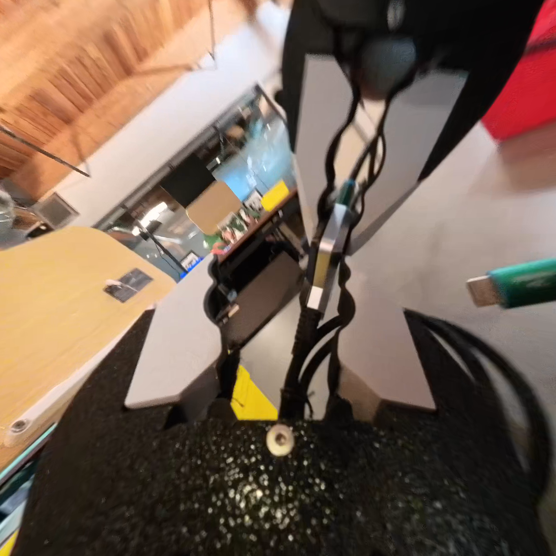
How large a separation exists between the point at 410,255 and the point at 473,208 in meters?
0.08

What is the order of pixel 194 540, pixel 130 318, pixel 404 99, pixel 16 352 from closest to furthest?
pixel 194 540, pixel 404 99, pixel 16 352, pixel 130 318

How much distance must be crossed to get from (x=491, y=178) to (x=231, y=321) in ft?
1.71

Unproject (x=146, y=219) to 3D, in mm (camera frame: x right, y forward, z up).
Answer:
(-831, 1480, 374)

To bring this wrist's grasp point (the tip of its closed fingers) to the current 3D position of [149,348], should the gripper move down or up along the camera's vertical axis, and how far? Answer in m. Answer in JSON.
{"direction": "down", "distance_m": 0.038}

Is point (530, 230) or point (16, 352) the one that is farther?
point (16, 352)

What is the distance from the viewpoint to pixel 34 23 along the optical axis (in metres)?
1.97

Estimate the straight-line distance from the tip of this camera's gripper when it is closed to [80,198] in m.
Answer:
4.33

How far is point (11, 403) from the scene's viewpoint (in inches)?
10.05

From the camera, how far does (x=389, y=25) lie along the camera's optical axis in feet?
0.30

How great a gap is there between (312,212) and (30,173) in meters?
4.58

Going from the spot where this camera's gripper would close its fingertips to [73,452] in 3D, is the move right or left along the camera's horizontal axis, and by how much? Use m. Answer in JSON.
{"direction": "left", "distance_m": 0.045}

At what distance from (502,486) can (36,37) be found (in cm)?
353.5

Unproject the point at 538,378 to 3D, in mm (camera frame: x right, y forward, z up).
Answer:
(137, 123, -53)

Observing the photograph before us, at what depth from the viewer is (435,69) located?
0.10m

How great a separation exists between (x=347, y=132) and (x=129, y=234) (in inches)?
159.98

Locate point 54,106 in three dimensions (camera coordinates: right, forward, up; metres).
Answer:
(-2.650, 2.760, 2.030)

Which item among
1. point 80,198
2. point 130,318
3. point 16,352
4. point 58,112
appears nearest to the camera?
point 16,352

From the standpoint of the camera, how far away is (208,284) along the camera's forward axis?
103mm

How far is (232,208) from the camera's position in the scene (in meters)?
1.65

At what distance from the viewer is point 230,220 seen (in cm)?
168.8

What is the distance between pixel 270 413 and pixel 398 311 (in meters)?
0.19

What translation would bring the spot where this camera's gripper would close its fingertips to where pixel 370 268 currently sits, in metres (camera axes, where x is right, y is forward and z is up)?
(0.135, 0.189, -0.002)

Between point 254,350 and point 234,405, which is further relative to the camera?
point 254,350

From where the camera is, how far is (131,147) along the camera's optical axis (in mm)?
3346

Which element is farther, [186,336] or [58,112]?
[58,112]

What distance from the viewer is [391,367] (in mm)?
69
